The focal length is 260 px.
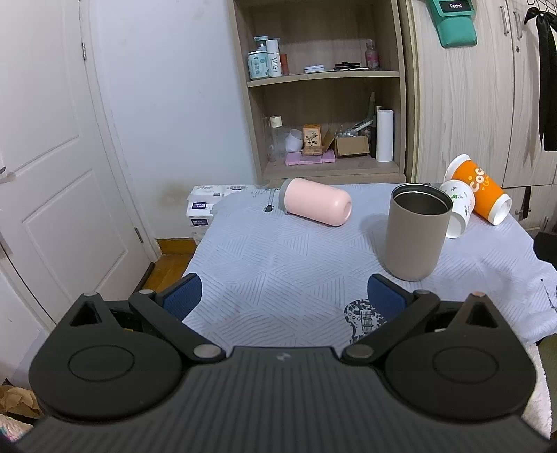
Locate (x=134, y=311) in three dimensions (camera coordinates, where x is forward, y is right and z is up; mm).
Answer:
(80, -54, -36)

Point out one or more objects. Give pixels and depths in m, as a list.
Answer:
- pink cup (316,206): 0.403 m

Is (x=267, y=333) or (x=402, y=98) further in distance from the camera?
(x=402, y=98)

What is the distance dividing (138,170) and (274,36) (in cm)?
97.5

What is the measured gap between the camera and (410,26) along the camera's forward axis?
1.636 ft

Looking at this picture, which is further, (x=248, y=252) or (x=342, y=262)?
(x=248, y=252)

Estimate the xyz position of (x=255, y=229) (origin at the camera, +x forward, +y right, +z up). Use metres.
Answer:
(0.434, -0.045, -0.025)

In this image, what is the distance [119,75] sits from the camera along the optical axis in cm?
97.3

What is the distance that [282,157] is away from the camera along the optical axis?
3.110 ft

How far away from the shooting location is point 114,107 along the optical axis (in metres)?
1.061

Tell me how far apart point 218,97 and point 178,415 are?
1167 millimetres

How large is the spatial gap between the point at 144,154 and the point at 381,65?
1178mm

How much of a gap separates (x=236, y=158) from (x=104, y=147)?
70.5cm

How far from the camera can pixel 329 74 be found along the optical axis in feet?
2.174

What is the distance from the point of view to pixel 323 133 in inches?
39.15

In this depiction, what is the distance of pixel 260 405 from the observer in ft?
0.138

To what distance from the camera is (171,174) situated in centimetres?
125.3
